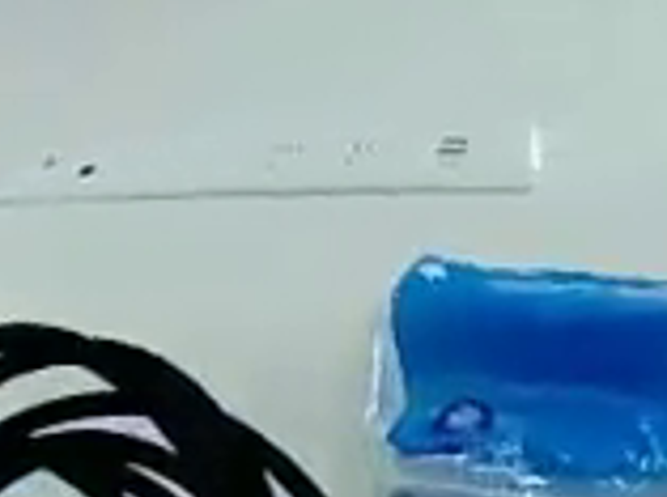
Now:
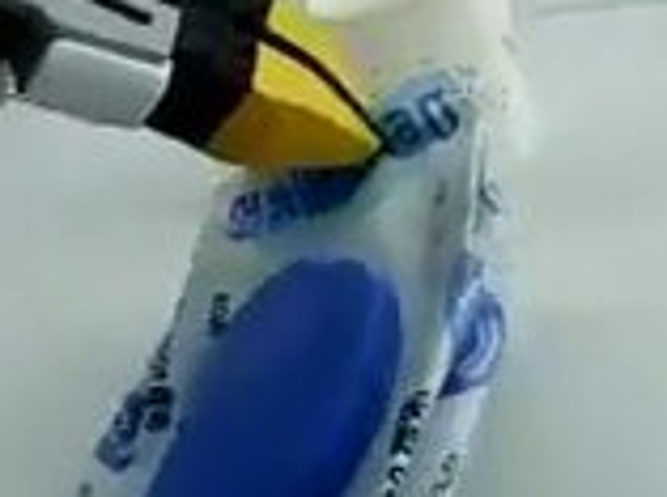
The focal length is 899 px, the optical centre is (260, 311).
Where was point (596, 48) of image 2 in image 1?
[13, 252]
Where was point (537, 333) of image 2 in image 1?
out of view
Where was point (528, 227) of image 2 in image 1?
out of view
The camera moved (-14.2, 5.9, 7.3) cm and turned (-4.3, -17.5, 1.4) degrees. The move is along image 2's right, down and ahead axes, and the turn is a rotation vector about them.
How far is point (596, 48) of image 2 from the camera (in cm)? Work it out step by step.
In image 1: (13, 252)
Lens distortion: too large to triangulate
Estimated depth: about 37.9 cm
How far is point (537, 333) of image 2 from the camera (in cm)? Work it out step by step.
In image 1: out of view, so can't triangulate
Estimated depth: about 26.8 cm
